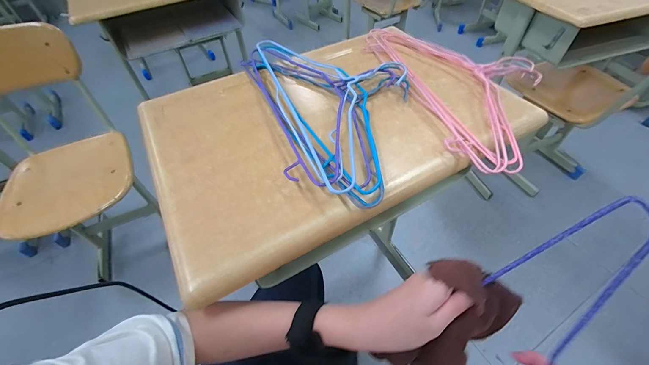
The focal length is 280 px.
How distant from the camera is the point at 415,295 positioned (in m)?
0.27

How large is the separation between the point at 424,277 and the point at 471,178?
1169 millimetres

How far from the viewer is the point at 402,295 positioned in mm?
276

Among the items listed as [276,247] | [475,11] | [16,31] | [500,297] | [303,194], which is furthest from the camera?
[475,11]

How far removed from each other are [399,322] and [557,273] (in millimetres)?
996

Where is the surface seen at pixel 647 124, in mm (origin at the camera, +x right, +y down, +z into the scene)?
(1625, -293, 1427)

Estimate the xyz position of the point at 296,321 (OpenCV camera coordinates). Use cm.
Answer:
(-2.8, 14.1, 29.0)

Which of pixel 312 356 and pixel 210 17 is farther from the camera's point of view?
pixel 210 17

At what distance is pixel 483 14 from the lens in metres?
2.09

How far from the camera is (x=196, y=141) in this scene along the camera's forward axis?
1.421ft

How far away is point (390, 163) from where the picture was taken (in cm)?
39.3

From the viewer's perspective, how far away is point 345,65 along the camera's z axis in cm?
57.5

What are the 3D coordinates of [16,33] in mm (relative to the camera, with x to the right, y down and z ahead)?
(-763, -369, 703)

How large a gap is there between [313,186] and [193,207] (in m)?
0.15

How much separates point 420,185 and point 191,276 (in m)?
0.30

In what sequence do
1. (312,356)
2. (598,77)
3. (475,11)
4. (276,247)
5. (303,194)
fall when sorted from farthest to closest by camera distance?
1. (475,11)
2. (598,77)
3. (312,356)
4. (303,194)
5. (276,247)

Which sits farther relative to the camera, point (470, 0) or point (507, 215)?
point (470, 0)

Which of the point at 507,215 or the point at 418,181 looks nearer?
the point at 418,181

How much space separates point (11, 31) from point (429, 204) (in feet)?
4.68

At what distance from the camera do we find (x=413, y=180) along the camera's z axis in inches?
15.09

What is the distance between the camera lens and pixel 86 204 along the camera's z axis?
80.3 centimetres

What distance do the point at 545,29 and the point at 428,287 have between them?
3.132 feet

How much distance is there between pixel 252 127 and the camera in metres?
0.45
